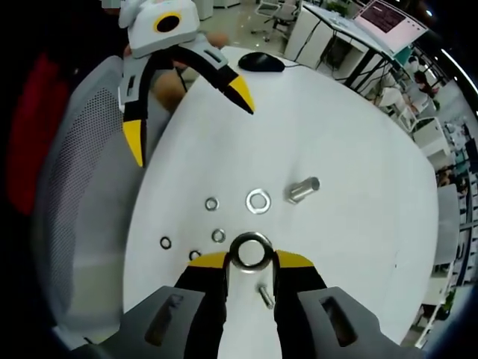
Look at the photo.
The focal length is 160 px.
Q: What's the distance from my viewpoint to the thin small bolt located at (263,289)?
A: Roughly 18.0cm.
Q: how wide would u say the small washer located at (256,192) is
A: Maybe 3.6cm.
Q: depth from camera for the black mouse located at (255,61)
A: I'd say 27.8cm.
